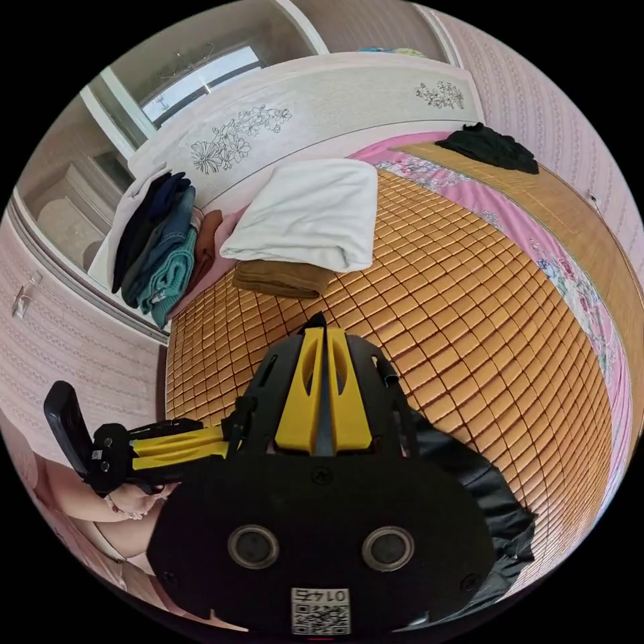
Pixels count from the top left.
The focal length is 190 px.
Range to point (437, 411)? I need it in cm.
21 centimeters
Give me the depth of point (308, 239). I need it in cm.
28 centimeters
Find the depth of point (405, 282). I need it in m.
0.30 meters
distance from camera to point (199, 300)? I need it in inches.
19 inches
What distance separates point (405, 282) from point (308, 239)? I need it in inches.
7 inches
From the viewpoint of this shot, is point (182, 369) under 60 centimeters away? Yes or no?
yes
